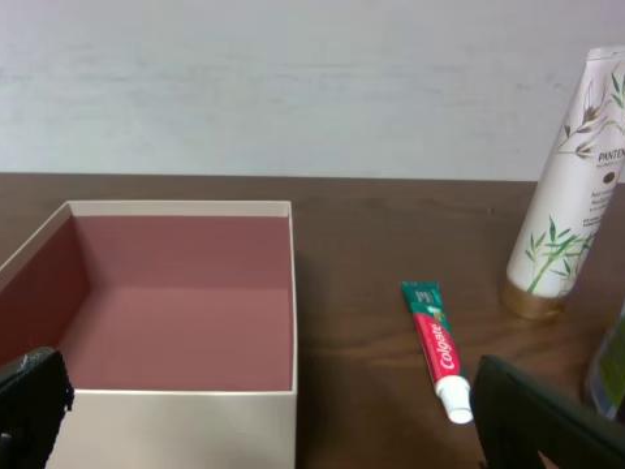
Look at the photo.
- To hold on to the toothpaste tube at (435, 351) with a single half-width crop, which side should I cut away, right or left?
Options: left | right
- left
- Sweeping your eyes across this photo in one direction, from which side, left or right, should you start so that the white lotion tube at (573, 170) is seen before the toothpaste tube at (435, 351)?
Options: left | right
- right
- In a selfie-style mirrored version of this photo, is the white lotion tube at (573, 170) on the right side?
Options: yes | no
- no
